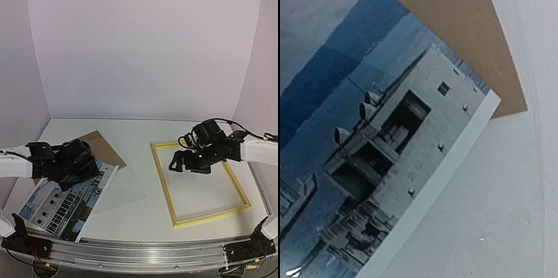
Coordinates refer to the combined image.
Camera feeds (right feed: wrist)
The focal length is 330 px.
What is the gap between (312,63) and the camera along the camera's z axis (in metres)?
0.22

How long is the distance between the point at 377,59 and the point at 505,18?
149mm

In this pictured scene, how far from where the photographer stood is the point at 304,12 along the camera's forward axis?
0.23 meters

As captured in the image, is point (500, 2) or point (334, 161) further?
point (500, 2)

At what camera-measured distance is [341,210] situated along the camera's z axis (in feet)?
0.72

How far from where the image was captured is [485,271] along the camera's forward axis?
0.26m

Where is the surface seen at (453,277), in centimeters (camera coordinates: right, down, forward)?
(2.9, 11.0, 25.0)

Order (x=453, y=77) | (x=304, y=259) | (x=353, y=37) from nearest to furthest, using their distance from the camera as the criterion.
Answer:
1. (x=304, y=259)
2. (x=353, y=37)
3. (x=453, y=77)

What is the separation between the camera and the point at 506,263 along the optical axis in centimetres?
27.3

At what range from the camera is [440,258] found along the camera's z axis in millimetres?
247

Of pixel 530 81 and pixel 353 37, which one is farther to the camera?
pixel 530 81

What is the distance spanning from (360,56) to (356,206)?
109mm

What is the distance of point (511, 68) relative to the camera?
0.993 feet

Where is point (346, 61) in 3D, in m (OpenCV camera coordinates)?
(-0.052, -0.057, 0.235)

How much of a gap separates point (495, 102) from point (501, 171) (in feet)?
0.20

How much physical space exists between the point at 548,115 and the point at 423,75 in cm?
14.2

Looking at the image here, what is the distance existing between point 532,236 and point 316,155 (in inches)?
8.07

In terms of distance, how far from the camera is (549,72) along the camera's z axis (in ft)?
1.08

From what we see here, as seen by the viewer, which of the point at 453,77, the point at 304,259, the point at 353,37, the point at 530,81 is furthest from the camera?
the point at 530,81

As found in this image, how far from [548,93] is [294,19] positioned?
0.25 m

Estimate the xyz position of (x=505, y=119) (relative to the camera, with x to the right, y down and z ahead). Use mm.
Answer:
(78, -17, 291)

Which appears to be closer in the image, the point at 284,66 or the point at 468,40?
the point at 284,66

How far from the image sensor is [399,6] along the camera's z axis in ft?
0.85
